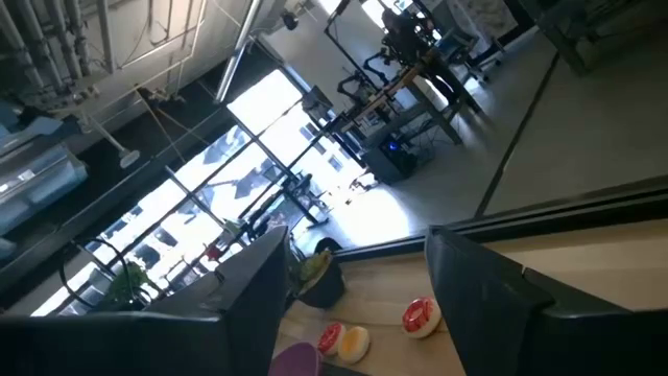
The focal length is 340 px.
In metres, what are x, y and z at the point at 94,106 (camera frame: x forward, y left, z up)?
(3.348, 2.364, 0.813)

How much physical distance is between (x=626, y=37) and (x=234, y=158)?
3765mm

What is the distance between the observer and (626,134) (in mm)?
1649

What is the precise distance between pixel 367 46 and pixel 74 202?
12.050 feet

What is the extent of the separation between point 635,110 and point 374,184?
252.2cm

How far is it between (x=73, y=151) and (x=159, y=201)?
102.6 cm

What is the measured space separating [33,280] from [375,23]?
4549 millimetres

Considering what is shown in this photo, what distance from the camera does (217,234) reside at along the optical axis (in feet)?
12.807

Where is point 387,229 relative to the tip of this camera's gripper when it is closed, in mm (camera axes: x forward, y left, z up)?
(2728, -450, -325)

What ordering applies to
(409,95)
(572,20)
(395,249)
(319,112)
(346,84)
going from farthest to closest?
(319,112), (346,84), (409,95), (572,20), (395,249)

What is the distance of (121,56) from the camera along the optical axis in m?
3.165

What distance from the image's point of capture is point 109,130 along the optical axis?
3.793 m

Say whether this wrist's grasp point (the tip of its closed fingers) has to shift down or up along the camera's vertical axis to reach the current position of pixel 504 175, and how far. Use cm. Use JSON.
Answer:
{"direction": "up", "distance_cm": 9.5}

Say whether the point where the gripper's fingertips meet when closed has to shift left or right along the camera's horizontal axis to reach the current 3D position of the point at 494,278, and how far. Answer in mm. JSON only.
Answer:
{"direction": "right", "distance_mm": 24}

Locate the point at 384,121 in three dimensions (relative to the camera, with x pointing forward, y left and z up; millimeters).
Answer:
(3552, -544, 690)

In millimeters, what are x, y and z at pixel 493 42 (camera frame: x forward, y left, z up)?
(3664, -1745, 1579)

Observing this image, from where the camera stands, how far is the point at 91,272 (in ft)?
10.690

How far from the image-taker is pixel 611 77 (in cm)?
214.4

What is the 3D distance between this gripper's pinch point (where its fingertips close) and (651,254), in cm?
29.2

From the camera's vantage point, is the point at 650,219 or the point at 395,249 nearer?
the point at 650,219

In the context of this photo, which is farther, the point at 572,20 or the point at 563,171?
the point at 572,20

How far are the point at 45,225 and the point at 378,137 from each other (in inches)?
141.49

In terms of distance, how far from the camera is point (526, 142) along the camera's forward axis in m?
2.295

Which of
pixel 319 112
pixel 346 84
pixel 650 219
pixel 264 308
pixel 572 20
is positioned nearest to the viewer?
pixel 264 308

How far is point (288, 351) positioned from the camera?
54.8 centimetres

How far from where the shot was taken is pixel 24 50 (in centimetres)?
226.0
